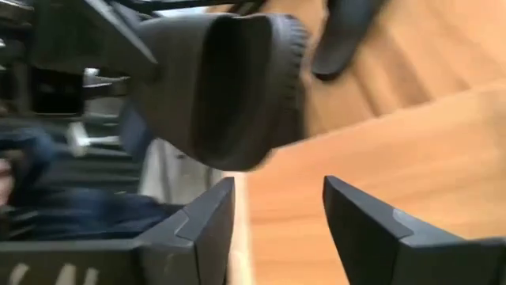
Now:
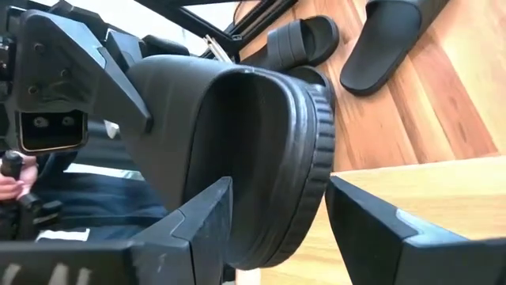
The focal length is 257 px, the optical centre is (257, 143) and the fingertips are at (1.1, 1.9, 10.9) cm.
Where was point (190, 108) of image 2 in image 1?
[194, 50]
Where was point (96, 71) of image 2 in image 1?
[108, 27]
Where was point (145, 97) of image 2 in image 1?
[151, 48]
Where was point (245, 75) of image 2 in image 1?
[234, 20]
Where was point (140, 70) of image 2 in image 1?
[145, 29]
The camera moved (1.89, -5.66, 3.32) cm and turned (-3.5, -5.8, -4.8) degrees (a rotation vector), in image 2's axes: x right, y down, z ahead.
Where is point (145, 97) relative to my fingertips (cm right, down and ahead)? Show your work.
In image 1: (151, 48)
Lens distortion: small
Without the rotation = (151, 48) rotated by (3.5, 5.8, 4.8) degrees = (187, 26)
Shift in y = 26 − 97 = -71 px
Pixels from centre = 26 − 143 = -117 px
Depth = (focal length × move down − pixels from centre × move ahead) / shift = (257 × (-5.66) − (-117) × 3.32) / (-71) = (-1454.62 − (-388.44)) / (-71) = -1066.18 / (-71) = 15.0 cm
Right of the camera = (x − centre x) × depth / focal length = (145 − 257) × 15.0 / 257 = -6.5 cm
Down from the camera = (y − centre y) × depth / focal length = (97 − 143) × 15.0 / 257 = -2.7 cm
From the fingertips = (right, down, depth) − fingertips = (-6.5, -2.7, 15.0) − (1.1, 1.9, 10.9) = (-7.6, -4.6, 4.1) cm
Between the fingers? no
